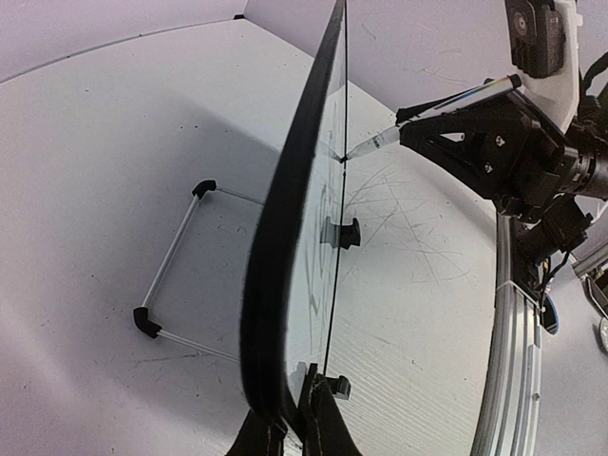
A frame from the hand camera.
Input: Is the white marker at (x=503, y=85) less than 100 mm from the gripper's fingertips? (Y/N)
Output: N
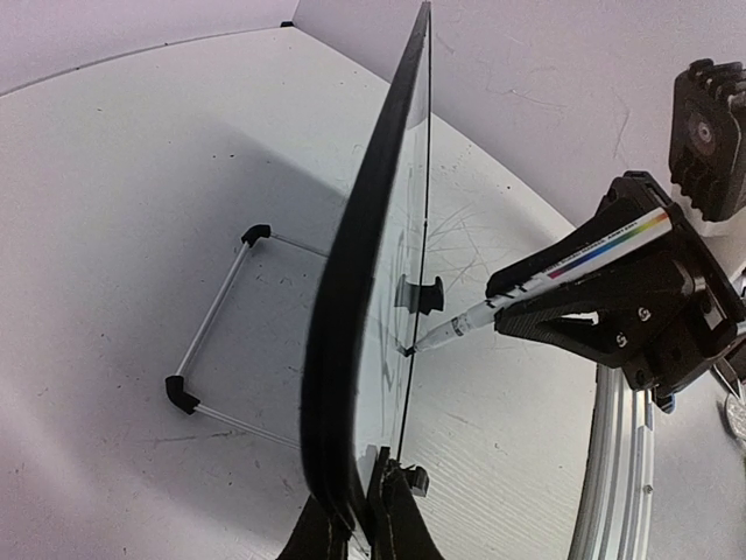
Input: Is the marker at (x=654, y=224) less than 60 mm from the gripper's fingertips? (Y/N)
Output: N
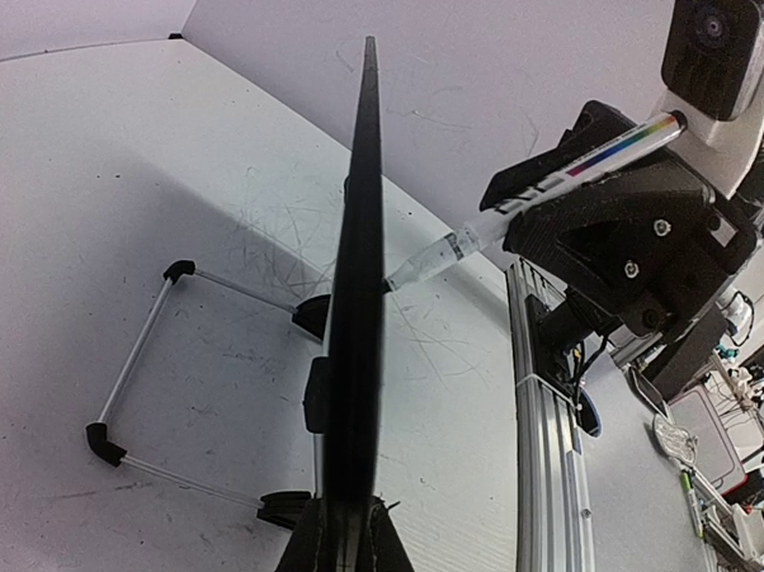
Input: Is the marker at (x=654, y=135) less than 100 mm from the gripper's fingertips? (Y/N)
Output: N
